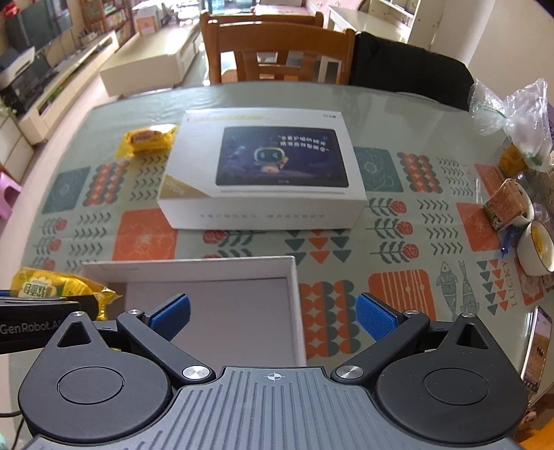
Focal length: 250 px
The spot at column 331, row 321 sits 294 mm from the camera.
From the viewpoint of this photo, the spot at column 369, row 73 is 577 mm away.
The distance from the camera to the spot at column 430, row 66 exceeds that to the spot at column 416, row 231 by 182 mm.
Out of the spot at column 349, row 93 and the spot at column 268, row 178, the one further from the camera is the spot at column 349, row 93.
